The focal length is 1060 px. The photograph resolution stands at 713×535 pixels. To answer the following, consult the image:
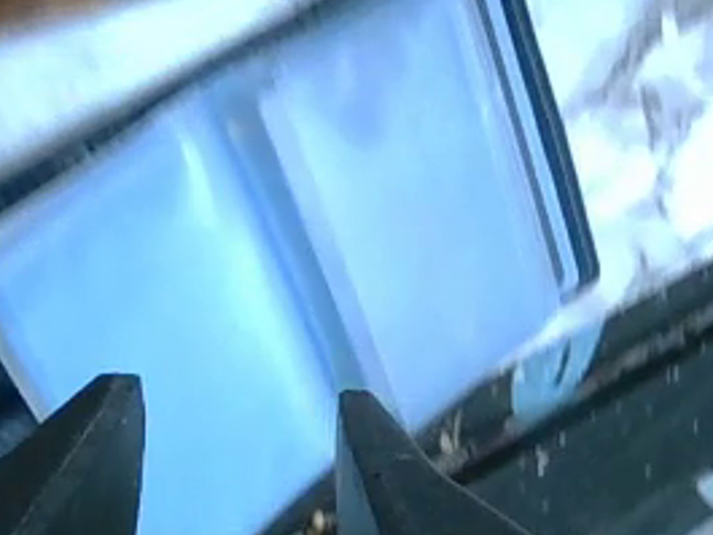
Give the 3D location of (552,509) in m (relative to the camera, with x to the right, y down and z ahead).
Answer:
(0.057, 0.071, 0.315)

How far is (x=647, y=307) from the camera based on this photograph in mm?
318

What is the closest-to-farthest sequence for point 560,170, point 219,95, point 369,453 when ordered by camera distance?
point 369,453 → point 219,95 → point 560,170

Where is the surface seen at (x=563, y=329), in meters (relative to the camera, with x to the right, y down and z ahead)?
(0.056, 0.017, 0.295)

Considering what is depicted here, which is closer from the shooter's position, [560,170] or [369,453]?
[369,453]

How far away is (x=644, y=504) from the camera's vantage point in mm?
337

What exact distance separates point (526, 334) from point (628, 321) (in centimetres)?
6.0

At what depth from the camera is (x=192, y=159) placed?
8.18 inches

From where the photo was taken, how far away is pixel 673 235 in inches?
12.15

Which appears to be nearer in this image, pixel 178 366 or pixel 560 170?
pixel 178 366

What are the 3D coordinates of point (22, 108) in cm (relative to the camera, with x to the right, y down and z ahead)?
(-6.4, -3.0, 19.7)

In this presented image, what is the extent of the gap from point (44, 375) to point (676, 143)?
18.8 centimetres

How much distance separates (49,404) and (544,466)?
0.161 metres

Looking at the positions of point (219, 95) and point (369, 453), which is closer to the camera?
point (369, 453)

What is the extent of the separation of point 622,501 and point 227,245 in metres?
0.176

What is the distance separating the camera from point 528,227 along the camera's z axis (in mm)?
261

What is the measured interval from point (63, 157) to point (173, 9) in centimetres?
3.7

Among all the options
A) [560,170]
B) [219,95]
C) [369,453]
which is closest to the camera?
[369,453]

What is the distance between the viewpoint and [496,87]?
0.245m

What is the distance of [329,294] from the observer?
0.760 ft

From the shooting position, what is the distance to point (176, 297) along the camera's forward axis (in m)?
0.211

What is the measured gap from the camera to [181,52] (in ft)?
0.696

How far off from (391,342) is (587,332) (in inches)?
3.39
